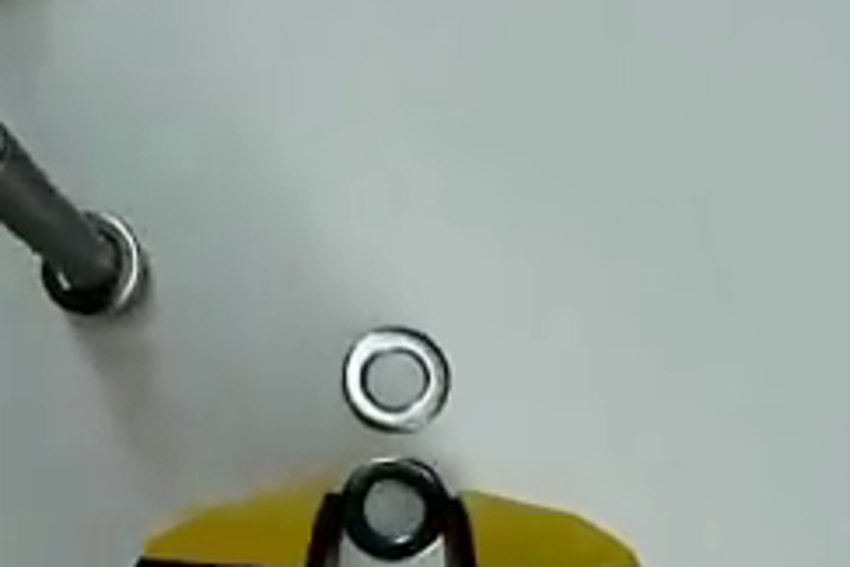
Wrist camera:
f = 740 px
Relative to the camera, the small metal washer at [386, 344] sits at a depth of 5 inches.
